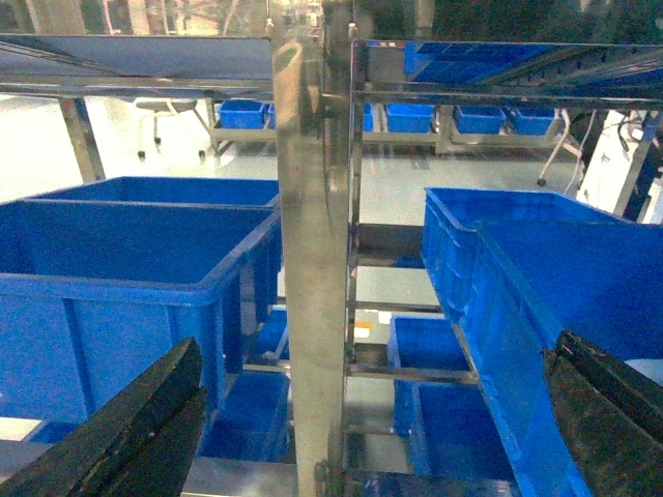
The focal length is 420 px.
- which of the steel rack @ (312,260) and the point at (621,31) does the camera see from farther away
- The steel rack @ (312,260).
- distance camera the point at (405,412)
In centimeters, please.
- 96.2 cm.
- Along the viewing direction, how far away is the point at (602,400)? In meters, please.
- 0.082 m.
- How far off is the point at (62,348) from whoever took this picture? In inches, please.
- 15.8 in.
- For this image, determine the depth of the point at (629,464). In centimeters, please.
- 7.5 cm.
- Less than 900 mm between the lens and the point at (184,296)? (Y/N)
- Y.
